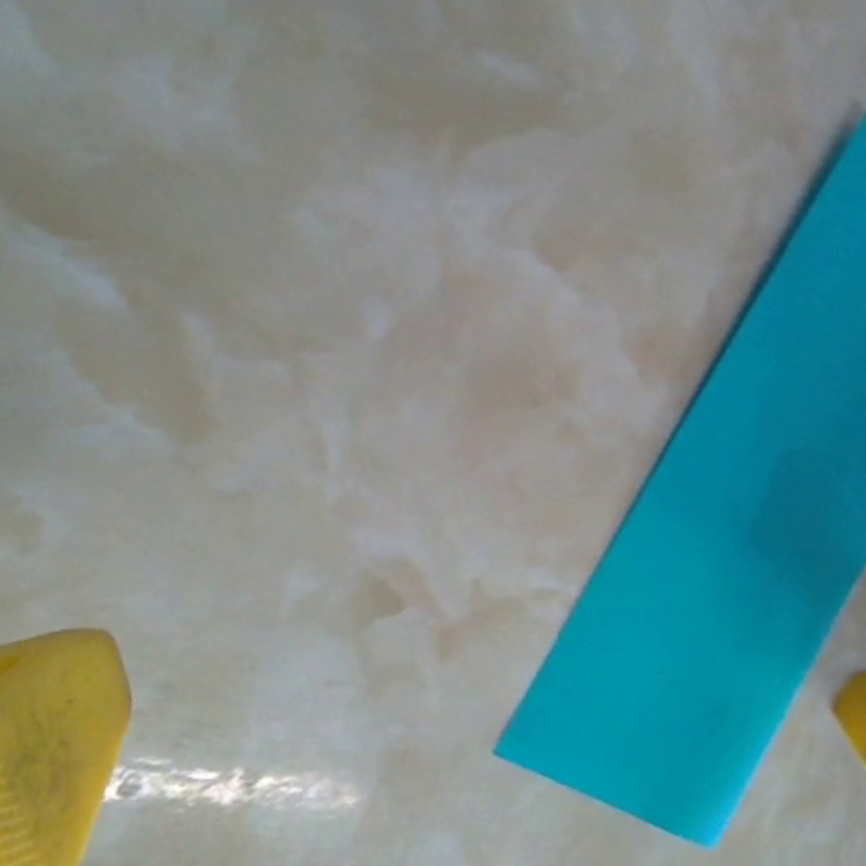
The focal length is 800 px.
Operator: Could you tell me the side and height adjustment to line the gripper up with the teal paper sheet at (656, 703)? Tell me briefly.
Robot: The move is 3.7cm to the right and 10.1cm down.
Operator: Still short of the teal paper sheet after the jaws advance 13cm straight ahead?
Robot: No.
